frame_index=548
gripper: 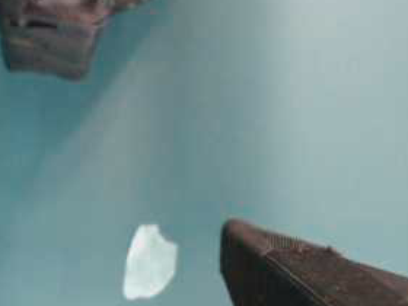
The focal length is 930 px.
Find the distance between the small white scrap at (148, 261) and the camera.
22.8 cm.
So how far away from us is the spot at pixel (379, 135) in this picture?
24.5 cm.
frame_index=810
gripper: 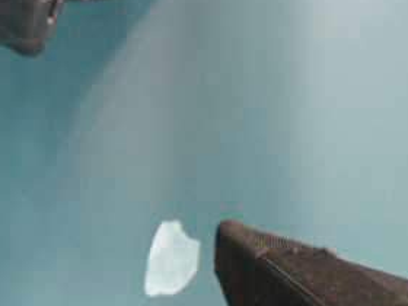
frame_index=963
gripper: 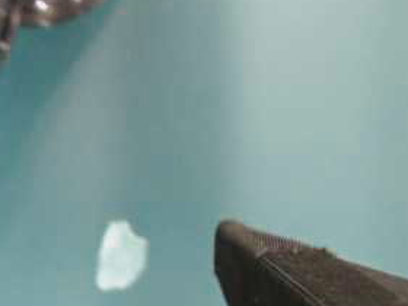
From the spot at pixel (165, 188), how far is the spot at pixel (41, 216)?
3.4 cm.
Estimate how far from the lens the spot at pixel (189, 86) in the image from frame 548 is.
24.0 cm.
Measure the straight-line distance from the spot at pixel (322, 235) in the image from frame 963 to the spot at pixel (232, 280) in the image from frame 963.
10.3 cm.
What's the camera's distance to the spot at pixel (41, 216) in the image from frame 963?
24.5 cm.
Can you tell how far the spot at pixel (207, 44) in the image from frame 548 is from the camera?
24.3 cm.
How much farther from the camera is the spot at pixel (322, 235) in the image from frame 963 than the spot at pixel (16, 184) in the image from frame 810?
3.4 cm.
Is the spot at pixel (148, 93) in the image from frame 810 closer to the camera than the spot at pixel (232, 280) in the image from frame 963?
No.
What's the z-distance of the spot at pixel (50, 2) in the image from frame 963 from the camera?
24.4 cm.
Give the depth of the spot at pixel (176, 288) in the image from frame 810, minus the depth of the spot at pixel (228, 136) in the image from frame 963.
-3.6 cm.
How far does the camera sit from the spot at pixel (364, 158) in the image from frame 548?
24.3 cm.
